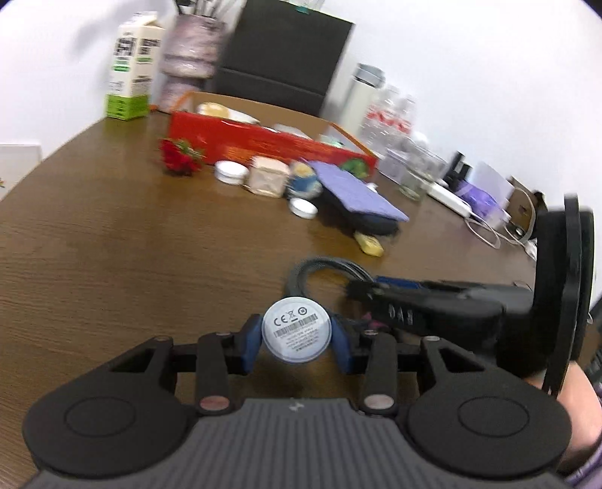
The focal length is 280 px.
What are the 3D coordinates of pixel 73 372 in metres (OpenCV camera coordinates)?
(-0.130, 0.070, 0.113)

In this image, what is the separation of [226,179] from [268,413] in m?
0.322

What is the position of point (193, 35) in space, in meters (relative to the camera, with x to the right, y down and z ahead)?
(-0.216, -0.448, 0.423)

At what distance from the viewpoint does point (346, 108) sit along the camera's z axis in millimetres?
580

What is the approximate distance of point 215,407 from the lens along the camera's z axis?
5.7 cm

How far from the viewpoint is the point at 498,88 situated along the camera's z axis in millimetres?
685

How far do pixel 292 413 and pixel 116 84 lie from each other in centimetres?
61.2

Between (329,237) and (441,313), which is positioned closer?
(441,313)

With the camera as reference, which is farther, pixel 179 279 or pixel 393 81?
pixel 393 81

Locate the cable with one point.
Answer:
(320,265)

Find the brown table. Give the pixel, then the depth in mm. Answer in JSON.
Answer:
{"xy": [113, 263], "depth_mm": 186}

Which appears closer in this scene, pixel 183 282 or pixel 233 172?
pixel 183 282

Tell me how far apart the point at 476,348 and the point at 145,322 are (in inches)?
7.81

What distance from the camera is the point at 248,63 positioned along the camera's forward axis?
50.3 centimetres

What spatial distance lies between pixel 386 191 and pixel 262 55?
0.399m

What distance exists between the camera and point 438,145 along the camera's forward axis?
82.1 centimetres

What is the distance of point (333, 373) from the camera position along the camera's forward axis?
18.0 cm

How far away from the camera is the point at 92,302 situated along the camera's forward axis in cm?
15.4

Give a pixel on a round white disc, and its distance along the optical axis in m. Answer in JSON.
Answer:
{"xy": [297, 324], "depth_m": 0.131}

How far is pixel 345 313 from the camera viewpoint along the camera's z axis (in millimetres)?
230
